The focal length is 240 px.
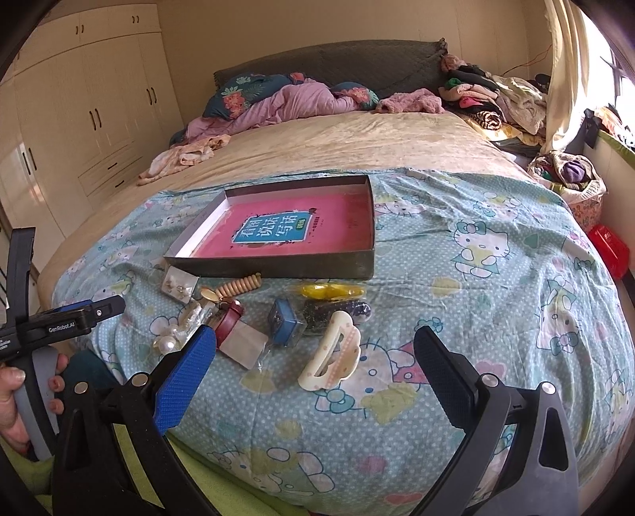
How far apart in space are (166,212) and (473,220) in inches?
26.86

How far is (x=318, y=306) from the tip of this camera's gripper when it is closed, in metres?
0.118

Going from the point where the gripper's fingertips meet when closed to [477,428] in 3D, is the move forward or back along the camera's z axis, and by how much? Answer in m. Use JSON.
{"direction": "back", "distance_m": 0.085}

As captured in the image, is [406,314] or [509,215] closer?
[406,314]

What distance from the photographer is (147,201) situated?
0.628 meters

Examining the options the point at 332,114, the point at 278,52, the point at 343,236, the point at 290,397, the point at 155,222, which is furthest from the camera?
the point at 278,52

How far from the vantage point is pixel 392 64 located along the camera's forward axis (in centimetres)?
141.4

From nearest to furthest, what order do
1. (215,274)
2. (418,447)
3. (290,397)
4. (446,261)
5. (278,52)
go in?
(418,447) → (290,397) → (446,261) → (215,274) → (278,52)

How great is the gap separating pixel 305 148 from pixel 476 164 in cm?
54.1

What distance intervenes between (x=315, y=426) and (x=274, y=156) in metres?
0.753

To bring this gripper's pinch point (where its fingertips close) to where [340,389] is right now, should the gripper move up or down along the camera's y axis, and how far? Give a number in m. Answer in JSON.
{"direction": "down", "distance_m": 0.079}

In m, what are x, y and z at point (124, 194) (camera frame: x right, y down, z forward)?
(-0.993, -0.343, 0.948)

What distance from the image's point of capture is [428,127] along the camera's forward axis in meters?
0.864

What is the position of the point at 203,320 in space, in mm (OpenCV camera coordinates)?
(-132, 70, 258)

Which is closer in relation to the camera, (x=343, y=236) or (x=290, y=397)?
(x=290, y=397)

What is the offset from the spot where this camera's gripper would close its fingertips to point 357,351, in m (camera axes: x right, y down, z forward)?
(0.034, 0.039, 0.062)

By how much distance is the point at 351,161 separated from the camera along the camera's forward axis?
0.600 metres

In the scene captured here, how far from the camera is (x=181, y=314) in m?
0.286

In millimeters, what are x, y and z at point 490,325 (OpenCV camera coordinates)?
(179, 66, 196)

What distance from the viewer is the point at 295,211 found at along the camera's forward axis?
42.1cm

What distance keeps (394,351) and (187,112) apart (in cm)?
325.6

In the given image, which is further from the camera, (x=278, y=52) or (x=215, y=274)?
(x=278, y=52)

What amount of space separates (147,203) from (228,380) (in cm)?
67.5

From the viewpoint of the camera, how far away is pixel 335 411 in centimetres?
18.0

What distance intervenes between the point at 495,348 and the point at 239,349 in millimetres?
256

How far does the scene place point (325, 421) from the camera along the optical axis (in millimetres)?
175

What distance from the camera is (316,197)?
456mm
